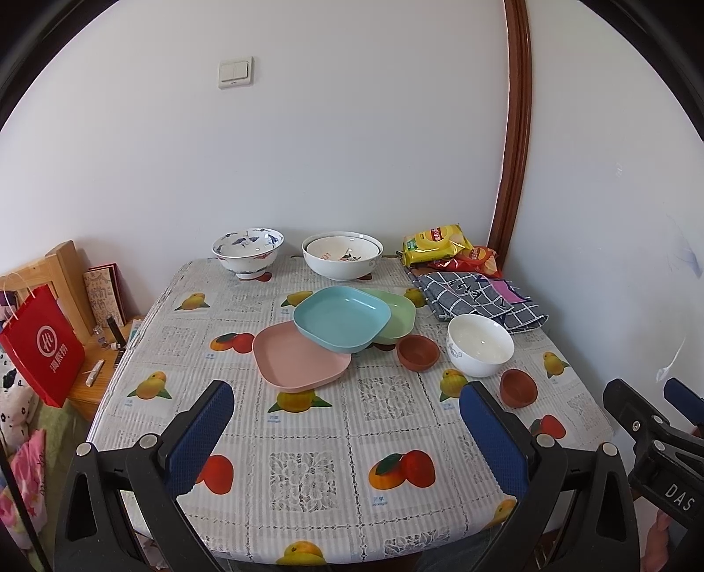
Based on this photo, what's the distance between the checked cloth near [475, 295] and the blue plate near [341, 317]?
12.4 inches
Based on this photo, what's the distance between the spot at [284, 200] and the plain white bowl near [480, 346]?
23.1 inches
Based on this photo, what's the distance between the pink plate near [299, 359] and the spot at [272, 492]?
8.5 inches
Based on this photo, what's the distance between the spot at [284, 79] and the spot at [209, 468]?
30.9 inches
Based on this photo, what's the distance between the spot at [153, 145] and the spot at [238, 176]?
11.2 inches
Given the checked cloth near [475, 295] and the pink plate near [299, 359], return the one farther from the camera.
the checked cloth
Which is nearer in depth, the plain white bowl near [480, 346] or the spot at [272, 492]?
the spot at [272, 492]
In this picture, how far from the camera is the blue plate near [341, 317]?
18.3 inches
